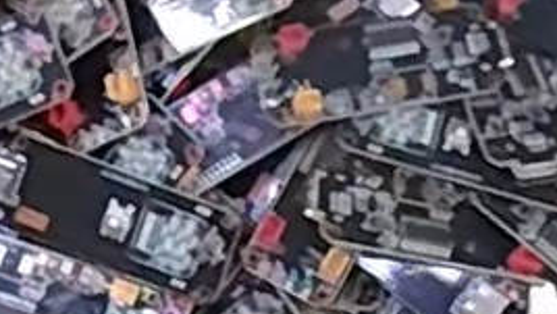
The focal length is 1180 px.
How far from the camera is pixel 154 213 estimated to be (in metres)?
0.230

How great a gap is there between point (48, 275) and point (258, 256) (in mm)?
41

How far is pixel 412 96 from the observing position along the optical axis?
0.766ft

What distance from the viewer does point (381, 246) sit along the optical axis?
0.737 ft

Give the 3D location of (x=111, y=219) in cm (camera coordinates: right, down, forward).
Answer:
(-3.2, 1.2, 23.1)

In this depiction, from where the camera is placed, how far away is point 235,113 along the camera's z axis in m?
0.239

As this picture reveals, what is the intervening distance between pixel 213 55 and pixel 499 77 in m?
0.058

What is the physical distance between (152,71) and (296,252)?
0.152ft

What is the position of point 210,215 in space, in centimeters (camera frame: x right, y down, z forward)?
(-1.3, 1.1, 22.8)

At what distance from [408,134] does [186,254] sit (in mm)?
49

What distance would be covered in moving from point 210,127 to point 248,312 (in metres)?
0.037

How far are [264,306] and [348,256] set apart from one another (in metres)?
0.020

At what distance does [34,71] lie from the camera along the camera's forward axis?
22.7cm

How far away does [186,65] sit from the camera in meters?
0.238

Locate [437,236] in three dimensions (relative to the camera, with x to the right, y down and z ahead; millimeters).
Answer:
(31, 15, 228)

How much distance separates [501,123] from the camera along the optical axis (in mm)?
232

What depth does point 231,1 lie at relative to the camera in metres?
0.232

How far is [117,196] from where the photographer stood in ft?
0.757
